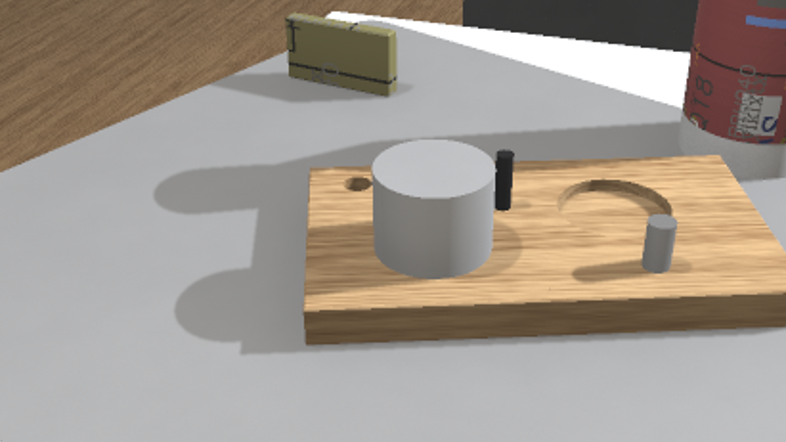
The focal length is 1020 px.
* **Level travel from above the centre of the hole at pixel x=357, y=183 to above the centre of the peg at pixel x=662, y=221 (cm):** 11.0
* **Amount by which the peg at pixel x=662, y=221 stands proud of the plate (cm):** 1.6
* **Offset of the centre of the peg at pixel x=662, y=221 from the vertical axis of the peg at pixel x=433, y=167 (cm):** 7.1
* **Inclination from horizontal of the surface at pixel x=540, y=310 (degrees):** 88
